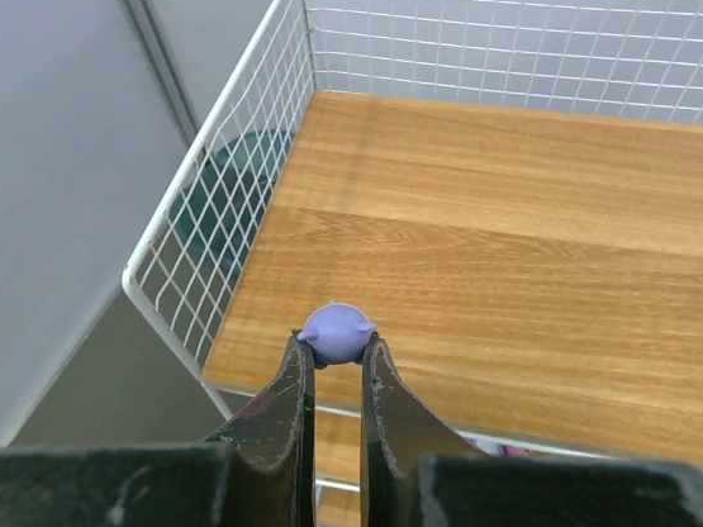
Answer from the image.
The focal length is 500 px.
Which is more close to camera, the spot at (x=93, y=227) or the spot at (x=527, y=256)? The spot at (x=527, y=256)
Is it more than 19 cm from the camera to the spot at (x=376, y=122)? Yes
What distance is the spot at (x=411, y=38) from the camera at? Approx. 58.0 cm
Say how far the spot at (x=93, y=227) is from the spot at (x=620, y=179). Approx. 70.3 cm
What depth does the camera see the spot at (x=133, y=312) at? Approx. 71.4 cm
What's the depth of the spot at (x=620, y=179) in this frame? Approx. 25.1 cm
